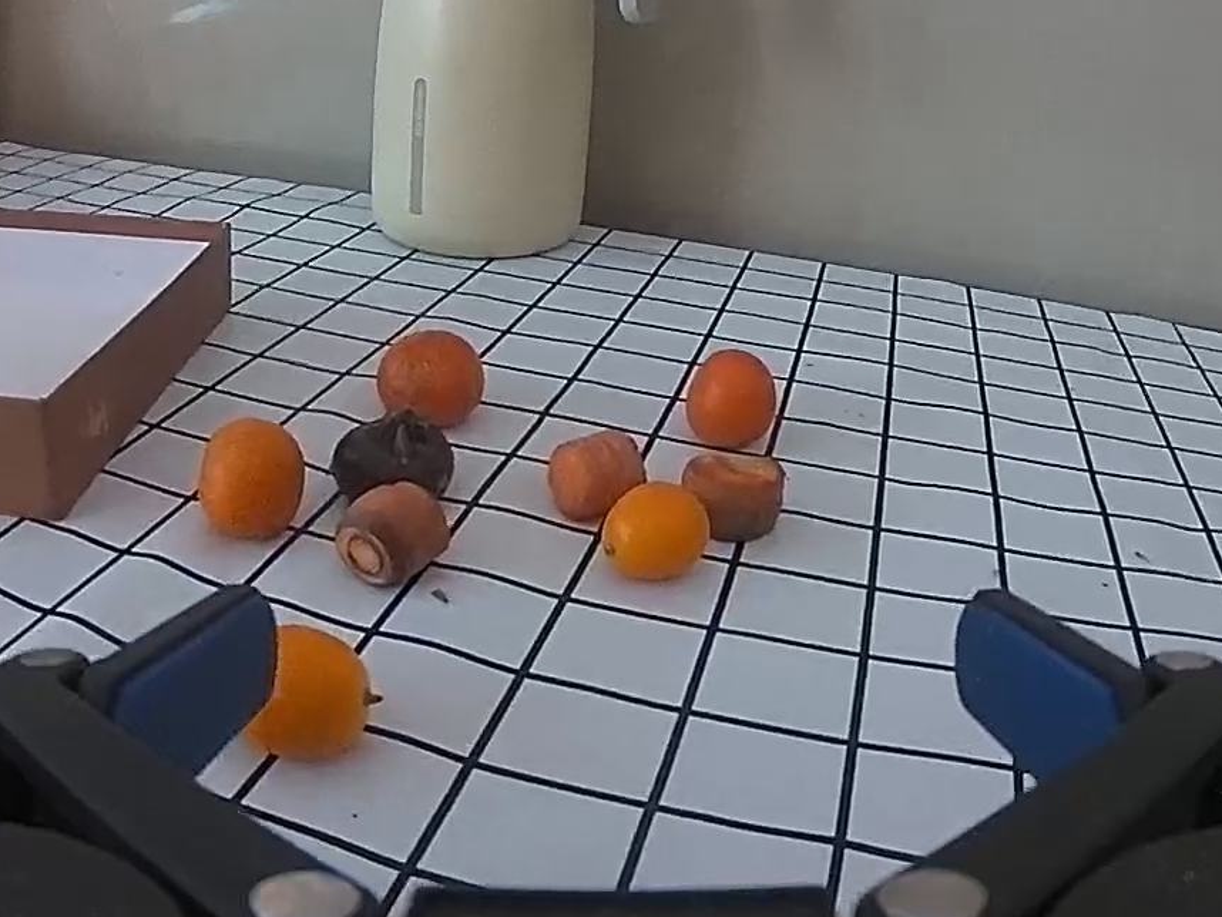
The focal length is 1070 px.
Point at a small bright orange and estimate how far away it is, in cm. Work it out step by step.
Location: (731, 390)
Edge pixels: (685, 398), (776, 398)
Apparent size = 776 - 685 = 91 px
True size ~ 3.6 cm
Distance = focal length * true size / apparent size = 1070 * 3.6 / 91 = 42.3 cm
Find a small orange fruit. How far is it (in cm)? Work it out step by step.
Location: (248, 474)
Edge pixels: (239, 537), (263, 421)
Apparent size = sqrt((263 - 239)**2 + (537 - 421)**2) = 118 px
True size ~ 3.9 cm
Distance = focal length * true size / apparent size = 1070 * 3.9 / 118 = 35.4 cm
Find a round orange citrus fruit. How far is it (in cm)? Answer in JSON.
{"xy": [319, 699], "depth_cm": 24.2}
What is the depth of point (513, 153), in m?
0.61
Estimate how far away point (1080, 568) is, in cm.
36.3
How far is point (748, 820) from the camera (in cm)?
24.4
